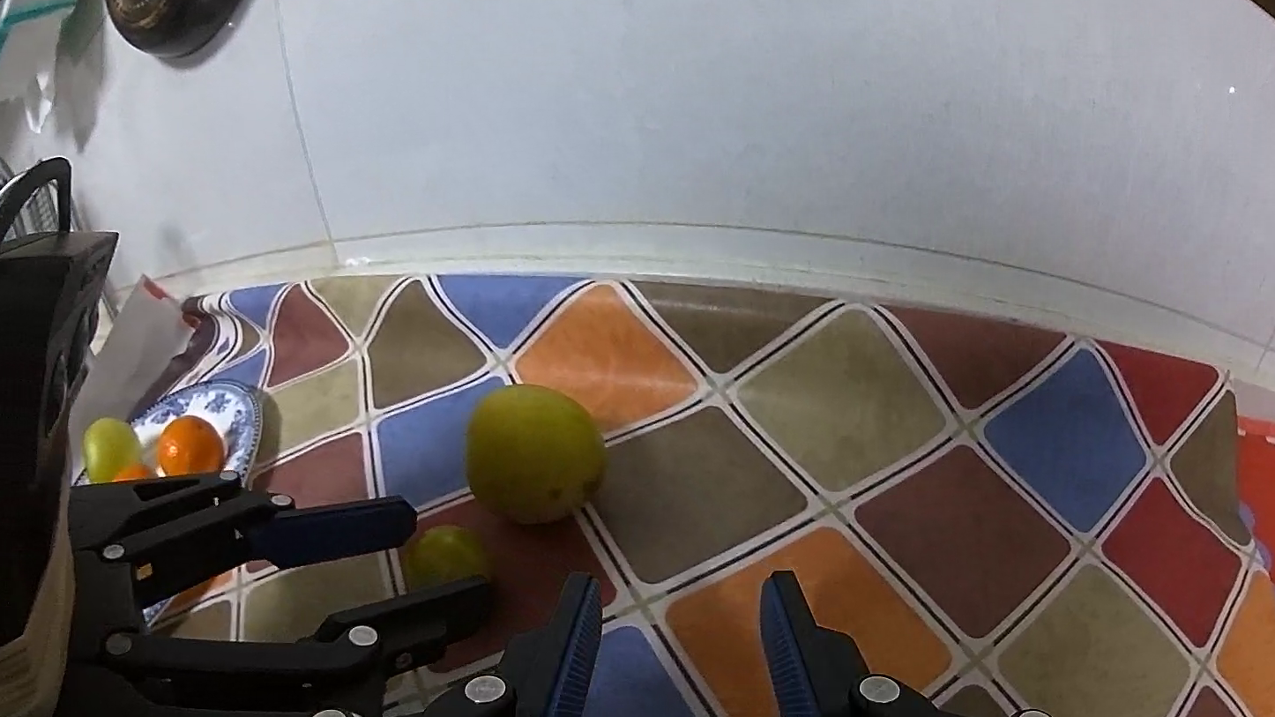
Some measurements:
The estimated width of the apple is five centimetres.
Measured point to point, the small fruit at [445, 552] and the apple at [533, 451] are four centimetres apart.
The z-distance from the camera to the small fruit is sixteen centimetres.
